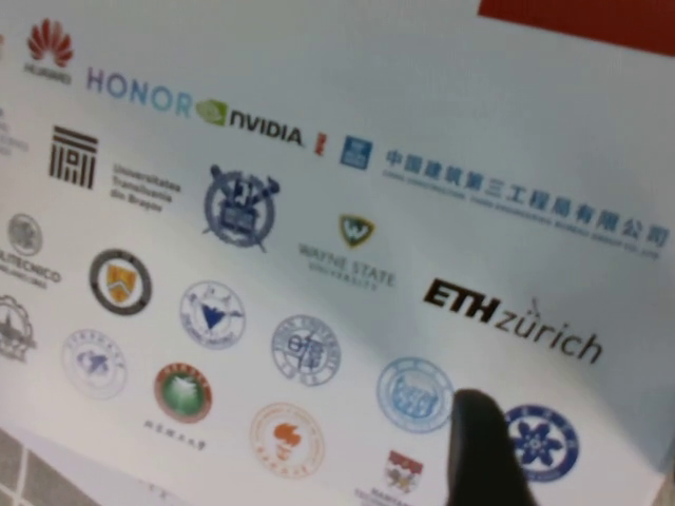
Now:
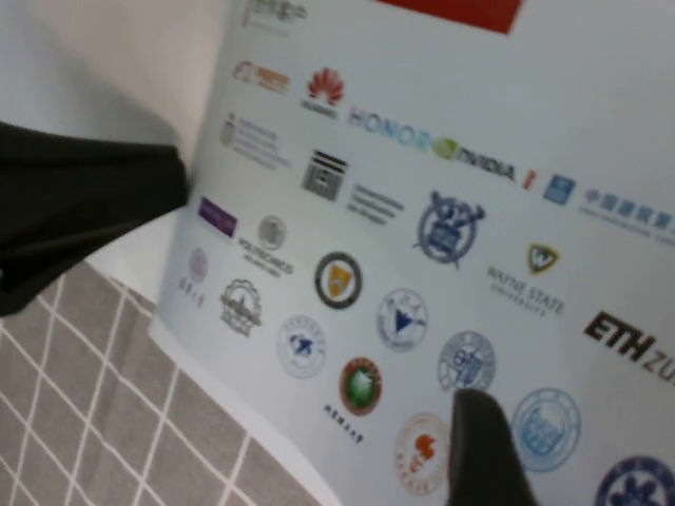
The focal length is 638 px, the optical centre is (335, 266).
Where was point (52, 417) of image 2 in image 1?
out of view
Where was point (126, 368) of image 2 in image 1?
out of view
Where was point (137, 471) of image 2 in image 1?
out of view
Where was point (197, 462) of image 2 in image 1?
out of view
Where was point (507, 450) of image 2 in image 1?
on the gripper
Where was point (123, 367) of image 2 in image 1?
out of view
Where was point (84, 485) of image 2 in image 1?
out of view
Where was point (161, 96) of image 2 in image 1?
out of view
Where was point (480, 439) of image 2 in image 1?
on the gripper
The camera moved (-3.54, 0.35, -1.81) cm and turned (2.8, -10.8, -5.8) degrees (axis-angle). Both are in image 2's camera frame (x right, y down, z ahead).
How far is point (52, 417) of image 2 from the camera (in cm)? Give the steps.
Same point in image 1: out of view, so can't triangulate
Estimated depth ≈ 35.6 cm
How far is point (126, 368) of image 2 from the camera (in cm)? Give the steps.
Same point in image 1: out of view, so can't triangulate
Estimated depth ≈ 31.0 cm
